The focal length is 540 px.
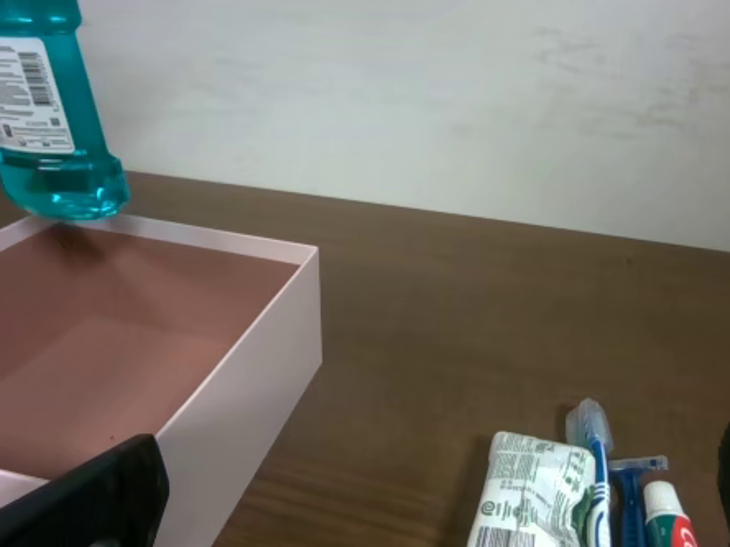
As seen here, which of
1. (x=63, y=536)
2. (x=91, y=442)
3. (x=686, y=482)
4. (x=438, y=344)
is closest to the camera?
(x=63, y=536)

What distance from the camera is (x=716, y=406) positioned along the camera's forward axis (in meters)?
0.35

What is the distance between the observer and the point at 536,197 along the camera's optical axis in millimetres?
588

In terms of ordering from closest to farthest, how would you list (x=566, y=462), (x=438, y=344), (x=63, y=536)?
(x=63, y=536) < (x=566, y=462) < (x=438, y=344)

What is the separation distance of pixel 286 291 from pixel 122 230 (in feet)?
0.47

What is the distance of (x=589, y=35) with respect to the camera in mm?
498

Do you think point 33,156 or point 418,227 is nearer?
point 33,156

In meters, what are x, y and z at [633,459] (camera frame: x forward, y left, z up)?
(0.283, -0.150, -0.104)

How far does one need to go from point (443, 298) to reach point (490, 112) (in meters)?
0.23

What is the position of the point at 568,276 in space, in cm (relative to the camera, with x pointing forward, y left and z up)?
(50.2, -19.8, -0.3)

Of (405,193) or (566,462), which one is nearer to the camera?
(566,462)

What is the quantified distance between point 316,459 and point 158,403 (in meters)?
0.11

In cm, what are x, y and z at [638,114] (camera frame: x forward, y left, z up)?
(51.7, -28.1, 16.4)

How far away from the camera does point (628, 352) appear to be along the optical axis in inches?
15.72

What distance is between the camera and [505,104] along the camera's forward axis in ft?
1.81

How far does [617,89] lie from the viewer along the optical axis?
0.51 meters

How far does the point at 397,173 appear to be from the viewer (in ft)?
2.03

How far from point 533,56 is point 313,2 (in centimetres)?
23.5

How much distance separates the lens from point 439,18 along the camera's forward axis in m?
0.53

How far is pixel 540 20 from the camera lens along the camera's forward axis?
505mm

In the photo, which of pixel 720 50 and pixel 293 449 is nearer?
pixel 293 449

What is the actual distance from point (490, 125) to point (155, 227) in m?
0.36

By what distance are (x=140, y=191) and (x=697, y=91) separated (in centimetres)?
62.2
